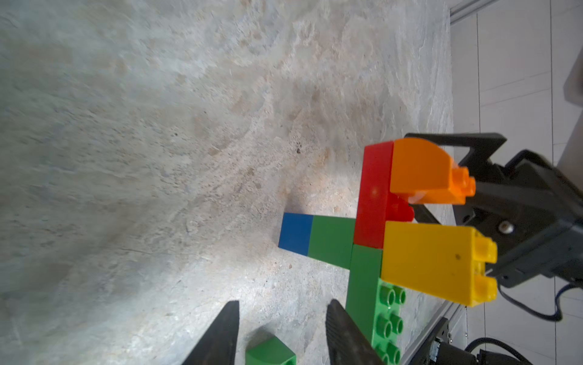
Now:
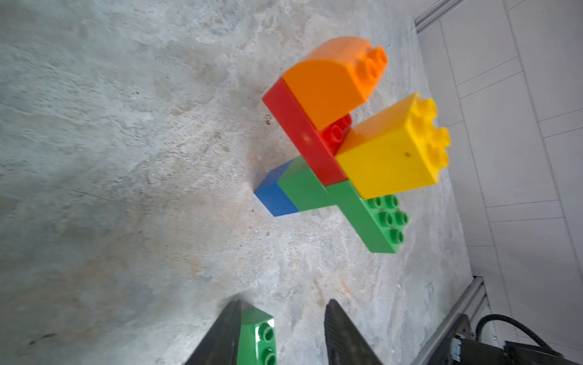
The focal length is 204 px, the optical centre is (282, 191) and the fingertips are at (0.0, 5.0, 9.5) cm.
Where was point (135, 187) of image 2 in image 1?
[175, 237]
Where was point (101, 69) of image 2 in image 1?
[141, 111]
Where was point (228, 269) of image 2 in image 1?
[255, 304]
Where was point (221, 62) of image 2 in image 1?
[257, 87]
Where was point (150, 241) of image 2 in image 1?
[188, 288]
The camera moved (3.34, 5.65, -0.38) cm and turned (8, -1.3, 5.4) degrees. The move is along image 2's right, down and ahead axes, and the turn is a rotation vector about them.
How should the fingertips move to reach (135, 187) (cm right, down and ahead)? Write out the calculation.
Same point in image 1: (175, 237)
Lens distortion: small
With the camera's turn undone = (175, 237) rotated by (-8, 1.3, -5.4) degrees = (182, 278)
Parallax in y = 278 - 187 = 91 px
Pixels from centre = 278 - 191 = 87 px
Depth = (focal length × move down - pixels from centre × move ahead) / parallax = (204 × 5.65 - 87 × (-0.38)) / 91 = (1152.6 - (-33.06)) / 91 = 1185.66 / 91 = 13.0 cm
Right of the camera = (x - centre x) × depth / focal length = (135 - 282) × 13.0 / 204 = -9.4 cm
Down from the camera = (y - centre y) × depth / focal length = (187 - 191) × 13.0 / 204 = -0.3 cm
From the fingertips = (right, down, depth) - fingertips = (-9.4, -0.3, 13.0) - (0.0, 5.0, 9.5) = (-9.4, -5.3, 3.5) cm
Would closing now pinch that exact spot? no
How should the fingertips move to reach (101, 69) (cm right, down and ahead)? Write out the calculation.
Same point in image 1: (141, 111)
Lens distortion: small
With the camera's turn undone = (141, 111) rotated by (-8, 1.3, -5.4) degrees = (148, 156)
Parallax in y = 156 - 69 = 87 px
Pixels from centre = 156 - 191 = -35 px
Depth = (focal length × move down - pixels from centre × move ahead) / parallax = (204 × 5.65 - (-35) × (-0.38)) / 87 = (1152.6 - 13.3) / 87 = 1139.3 / 87 = 13.1 cm
Right of the camera ≈ -11.6 cm
Down from the camera ≈ -7.4 cm
From the fingertips = (right, down, depth) - fingertips = (-11.6, -7.4, 13.1) - (0.0, 5.0, 9.5) = (-11.6, -12.4, 3.6) cm
Would closing now pinch that exact spot? no
